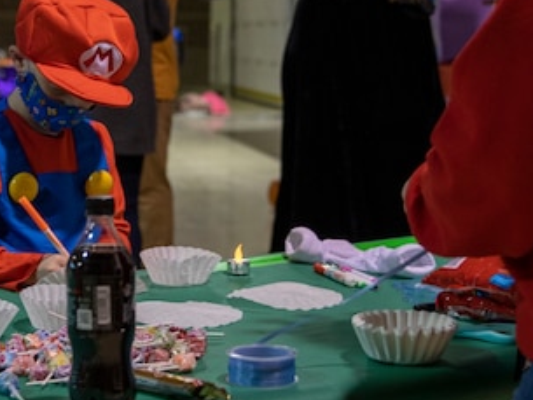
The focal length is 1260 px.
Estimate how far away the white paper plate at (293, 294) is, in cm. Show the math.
Opposite edges: (228, 297), (343, 297)
True size: about 19.0 cm
Apparent size = 343 - 228 = 115 px
Depth = focal length * true size / apparent size = 1260 * 19.0 / 115 = 208.2 cm
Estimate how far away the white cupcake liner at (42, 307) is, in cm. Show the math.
Opposite edges: (42, 283), (43, 331)
True size: about 6.9 cm
Apparent size = sqrt((43 - 42)^2 + (331 - 283)^2) = 48 px
Depth = focal length * true size / apparent size = 1260 * 6.9 / 48 = 181.1 cm
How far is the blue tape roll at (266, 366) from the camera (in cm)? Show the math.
Opposite edges: (227, 366), (296, 366)
True size: about 8.5 cm
Apparent size = 296 - 227 = 69 px
Depth = focal length * true size / apparent size = 1260 * 8.5 / 69 = 155.2 cm
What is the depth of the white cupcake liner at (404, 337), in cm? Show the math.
Opposite edges: (352, 328), (457, 328)
True size: about 14.0 cm
Apparent size = 457 - 352 = 105 px
Depth = focal length * true size / apparent size = 1260 * 14.0 / 105 = 168.0 cm
